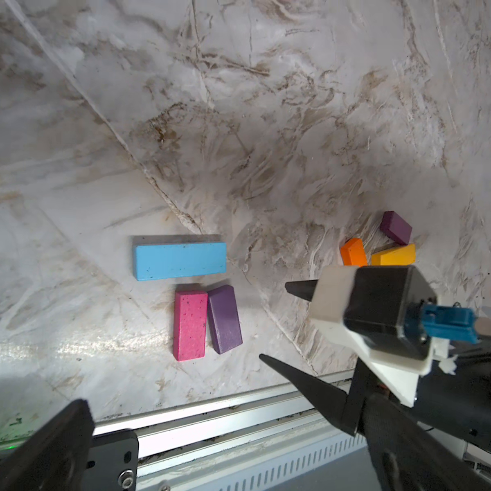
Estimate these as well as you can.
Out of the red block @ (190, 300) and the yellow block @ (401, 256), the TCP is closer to the red block.
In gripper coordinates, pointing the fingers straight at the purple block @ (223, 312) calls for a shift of 4 mm left and 86 mm down.
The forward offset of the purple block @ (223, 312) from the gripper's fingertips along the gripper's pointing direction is 160 mm.
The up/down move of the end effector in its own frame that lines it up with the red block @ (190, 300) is 64 mm down.
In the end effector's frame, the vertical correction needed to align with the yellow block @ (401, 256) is 106 mm down.
